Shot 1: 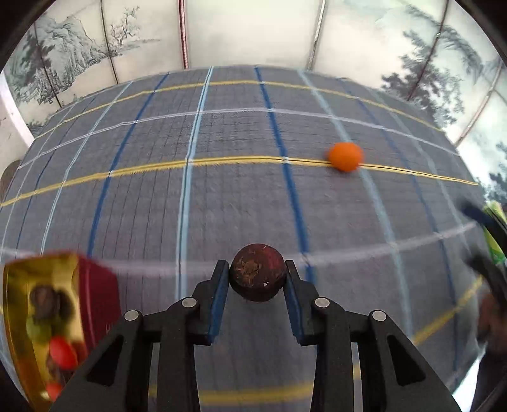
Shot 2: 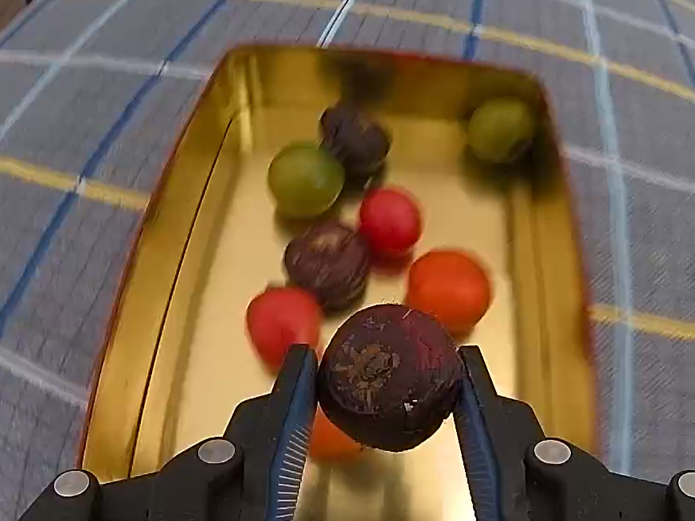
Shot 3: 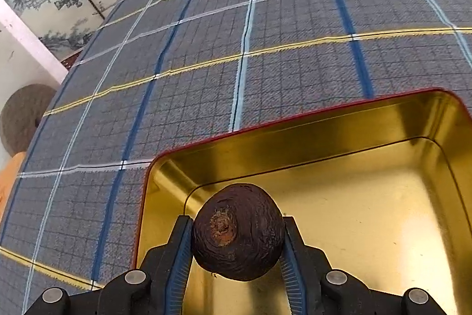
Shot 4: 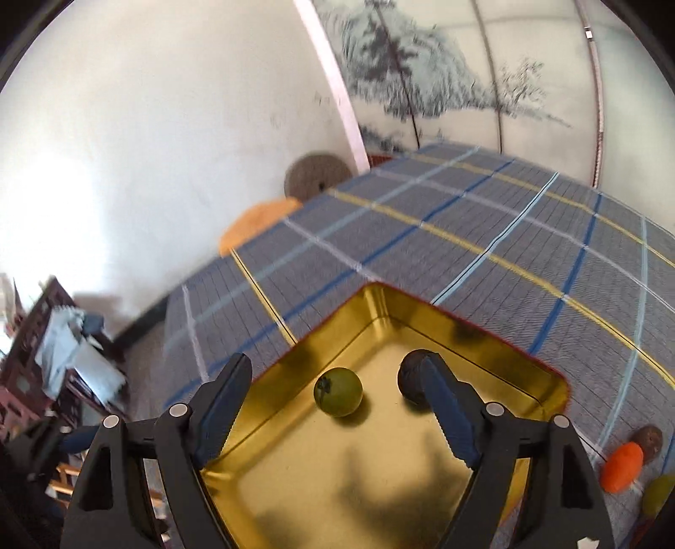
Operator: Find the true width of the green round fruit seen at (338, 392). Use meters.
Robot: 0.035 metres.
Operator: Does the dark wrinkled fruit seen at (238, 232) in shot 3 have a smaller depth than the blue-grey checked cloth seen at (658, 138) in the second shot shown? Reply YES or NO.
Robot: YES.
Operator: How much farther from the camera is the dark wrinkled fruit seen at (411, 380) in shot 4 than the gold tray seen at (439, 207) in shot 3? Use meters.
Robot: 0.032 metres.
